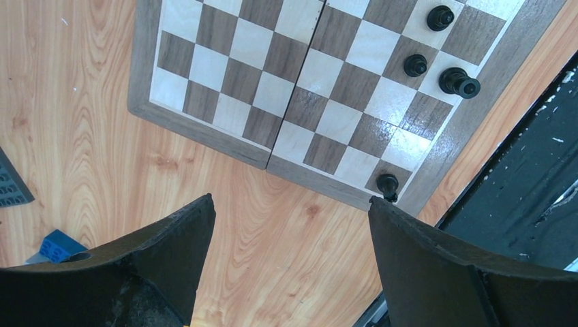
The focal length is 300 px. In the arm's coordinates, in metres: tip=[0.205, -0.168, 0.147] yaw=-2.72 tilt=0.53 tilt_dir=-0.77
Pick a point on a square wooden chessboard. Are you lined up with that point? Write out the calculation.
Square wooden chessboard: at (270, 78)
Going straight down, the gripper lands at: (320, 136)
Gap right in the picture ≈ -0.042 m
Gap up in the picture ≈ 0.047 m
Picture right, in the arm's axes = (cos(yaw), sin(yaw)) = (cos(-2.72), sin(-2.72)) = (-0.912, -0.409)
Picture up, in the arm's axes = (-sin(yaw), cos(yaw)) = (0.409, -0.912)
Move = gap right × picture right + gap up × picture up = -0.042 × (-0.912, -0.409) + 0.047 × (0.409, -0.912) = (0.058, -0.026) m
Target = tip + move = (0.205, -0.168) + (0.058, -0.026) = (0.263, -0.194) m
Length of the move = √(0.058² + (-0.026)²) = 0.064 m
Lined up (within 0.02 m)? 0.064 ≥ 0.02, so no
